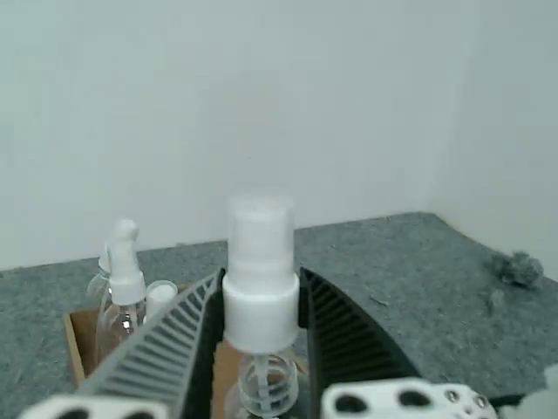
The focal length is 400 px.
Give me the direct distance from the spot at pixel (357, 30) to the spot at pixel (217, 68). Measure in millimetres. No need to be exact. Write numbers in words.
Two hundred twenty-three millimetres.

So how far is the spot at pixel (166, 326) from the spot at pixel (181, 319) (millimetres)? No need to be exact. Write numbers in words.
Four millimetres.

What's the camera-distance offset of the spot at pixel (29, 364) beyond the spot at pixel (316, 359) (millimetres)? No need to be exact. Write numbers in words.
Two hundred seventy-two millimetres.

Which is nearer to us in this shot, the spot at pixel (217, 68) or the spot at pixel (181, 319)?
The spot at pixel (181, 319).

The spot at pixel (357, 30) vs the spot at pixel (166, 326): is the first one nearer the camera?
No.

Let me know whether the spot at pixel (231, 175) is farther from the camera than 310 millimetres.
Yes.

